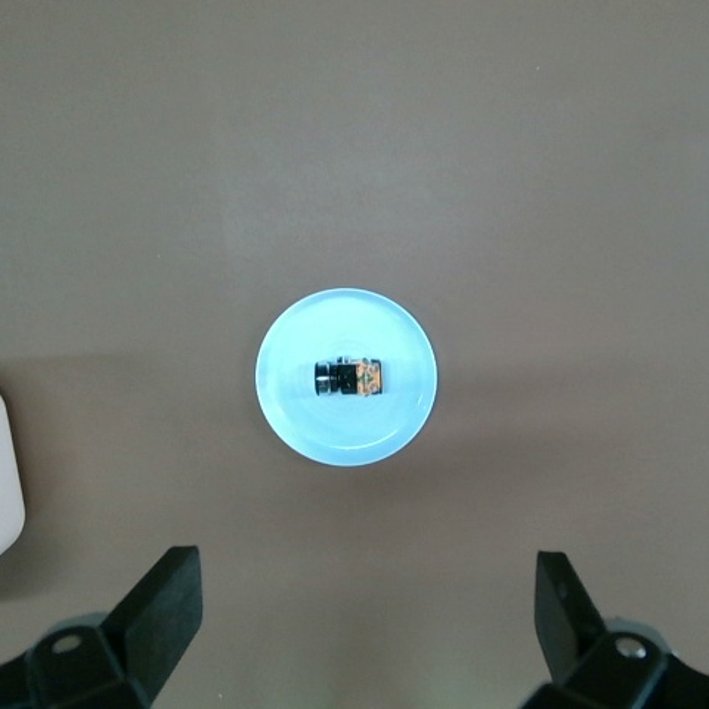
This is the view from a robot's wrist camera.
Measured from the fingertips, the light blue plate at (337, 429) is 44.7 cm away.
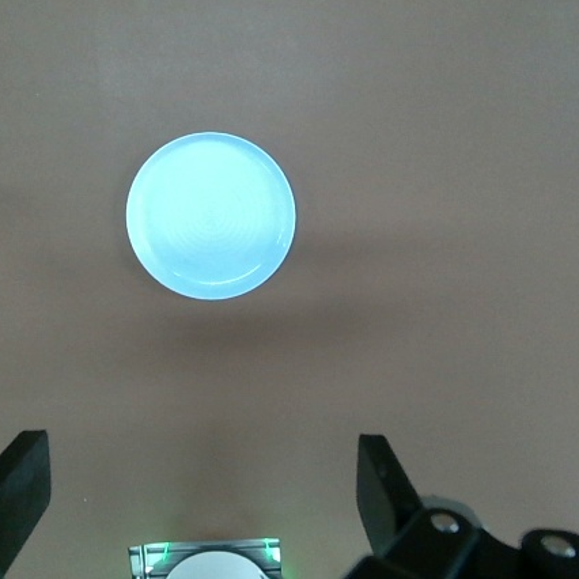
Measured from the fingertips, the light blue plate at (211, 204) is 43.6 cm away.
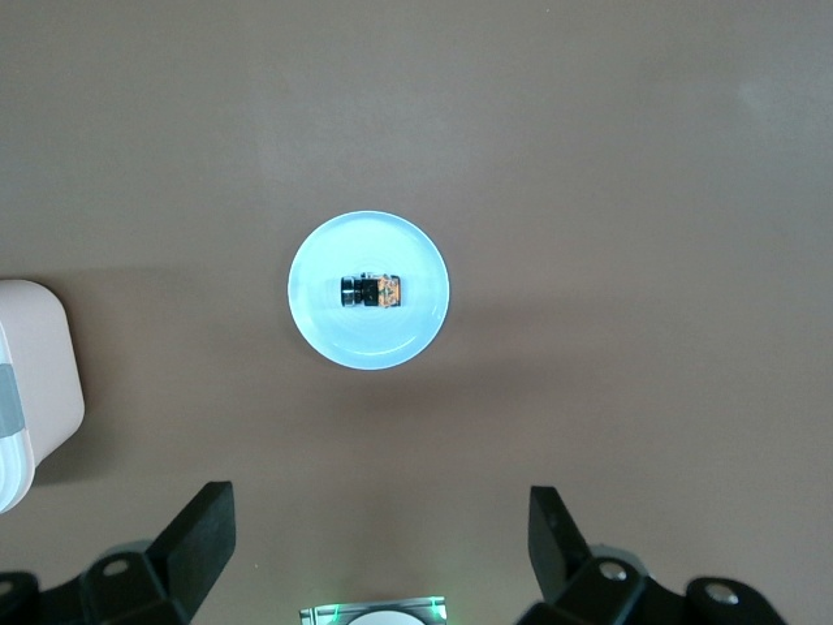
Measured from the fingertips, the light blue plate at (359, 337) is 44.4 cm away.
